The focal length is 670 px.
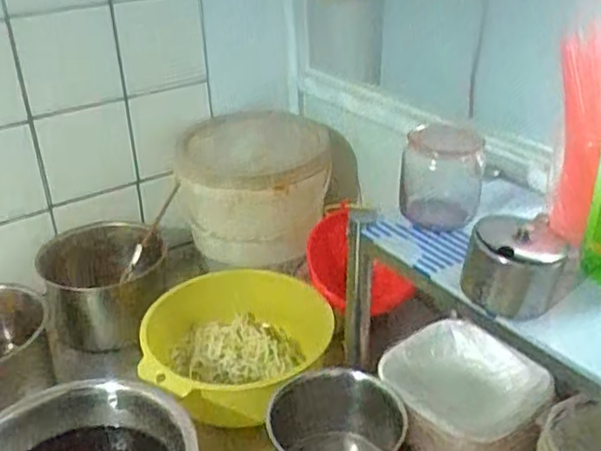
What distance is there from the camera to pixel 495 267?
23.94 inches

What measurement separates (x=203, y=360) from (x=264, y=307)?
138 millimetres

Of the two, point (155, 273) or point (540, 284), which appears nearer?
point (540, 284)

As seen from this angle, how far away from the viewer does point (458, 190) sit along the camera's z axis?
0.789 meters

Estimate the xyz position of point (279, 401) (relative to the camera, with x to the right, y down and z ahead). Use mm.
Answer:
(-26, 221, 834)

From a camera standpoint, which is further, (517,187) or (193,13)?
(193,13)

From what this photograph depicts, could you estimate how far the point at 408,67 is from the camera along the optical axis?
131.3cm

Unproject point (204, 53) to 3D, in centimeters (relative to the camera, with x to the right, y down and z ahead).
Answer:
(-16.5, -29.6, 114.5)

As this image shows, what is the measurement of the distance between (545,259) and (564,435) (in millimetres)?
210

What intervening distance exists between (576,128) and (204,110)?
870 millimetres

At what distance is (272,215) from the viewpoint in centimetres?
107.5

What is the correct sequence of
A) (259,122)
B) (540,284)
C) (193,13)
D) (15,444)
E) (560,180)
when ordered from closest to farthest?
(540,284) → (560,180) → (15,444) → (193,13) → (259,122)

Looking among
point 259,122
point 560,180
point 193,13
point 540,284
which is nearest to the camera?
point 540,284

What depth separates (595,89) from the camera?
2.050 feet

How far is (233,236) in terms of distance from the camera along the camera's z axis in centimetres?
112.2

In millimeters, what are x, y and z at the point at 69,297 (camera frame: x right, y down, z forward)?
(-365, 114, 1047)

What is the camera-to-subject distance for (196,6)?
96.7 cm

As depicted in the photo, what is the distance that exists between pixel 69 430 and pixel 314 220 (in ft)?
1.560

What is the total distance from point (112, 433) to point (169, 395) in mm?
87

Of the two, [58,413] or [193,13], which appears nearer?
[58,413]

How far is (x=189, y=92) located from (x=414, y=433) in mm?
806

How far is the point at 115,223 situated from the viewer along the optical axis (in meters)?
1.206

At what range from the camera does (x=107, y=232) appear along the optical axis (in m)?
1.211
